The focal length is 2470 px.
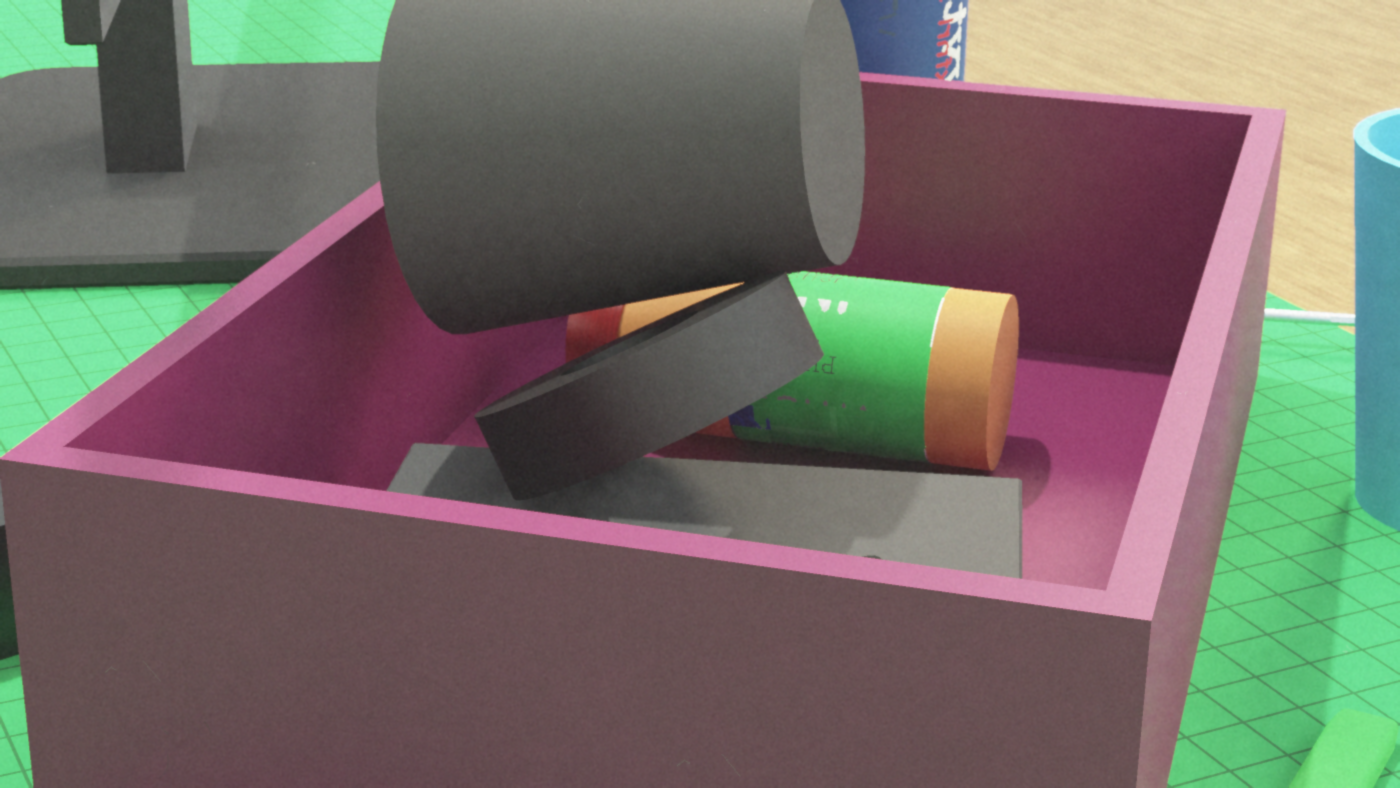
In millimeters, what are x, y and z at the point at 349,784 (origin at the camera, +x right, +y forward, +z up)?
(-62, 435, -69)

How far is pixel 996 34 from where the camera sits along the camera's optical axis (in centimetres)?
475.9

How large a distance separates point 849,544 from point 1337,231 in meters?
3.320

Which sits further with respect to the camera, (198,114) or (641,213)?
(198,114)

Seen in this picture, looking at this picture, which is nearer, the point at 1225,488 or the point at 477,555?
the point at 477,555

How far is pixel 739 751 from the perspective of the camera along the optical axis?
0.409 meters

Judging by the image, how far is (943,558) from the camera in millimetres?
500

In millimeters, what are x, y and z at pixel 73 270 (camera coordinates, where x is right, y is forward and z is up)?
(-184, 723, 36)

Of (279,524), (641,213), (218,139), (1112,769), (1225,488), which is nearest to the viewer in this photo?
(1112,769)

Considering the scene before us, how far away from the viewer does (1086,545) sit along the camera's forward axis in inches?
22.36

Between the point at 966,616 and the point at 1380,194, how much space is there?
21.7 centimetres

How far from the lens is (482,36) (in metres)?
0.517

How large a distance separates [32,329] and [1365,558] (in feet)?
1.209

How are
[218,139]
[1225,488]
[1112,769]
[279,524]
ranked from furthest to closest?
[218,139] → [1225,488] → [279,524] → [1112,769]

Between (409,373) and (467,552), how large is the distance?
186 millimetres

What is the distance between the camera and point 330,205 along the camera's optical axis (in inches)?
30.29

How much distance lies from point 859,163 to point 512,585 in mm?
179

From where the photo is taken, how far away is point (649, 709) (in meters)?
0.411

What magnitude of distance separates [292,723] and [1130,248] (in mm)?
312

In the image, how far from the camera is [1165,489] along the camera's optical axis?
42.4 cm

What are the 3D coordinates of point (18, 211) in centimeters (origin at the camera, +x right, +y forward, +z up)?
(-21.0, 76.0, 5.6)

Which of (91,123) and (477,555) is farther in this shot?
(91,123)

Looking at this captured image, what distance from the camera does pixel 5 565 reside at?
511 mm
